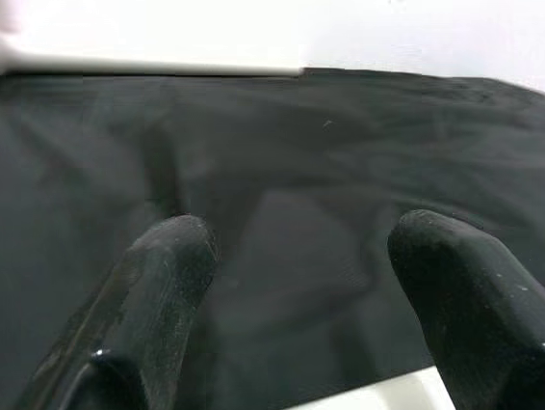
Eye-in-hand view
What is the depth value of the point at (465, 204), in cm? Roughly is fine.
30 cm
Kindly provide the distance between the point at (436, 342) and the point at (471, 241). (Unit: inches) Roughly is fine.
1 in
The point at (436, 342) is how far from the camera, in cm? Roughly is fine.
8 cm
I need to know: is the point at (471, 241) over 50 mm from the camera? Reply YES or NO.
YES
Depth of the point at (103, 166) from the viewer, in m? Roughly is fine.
0.28 m
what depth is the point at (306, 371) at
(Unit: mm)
155 mm
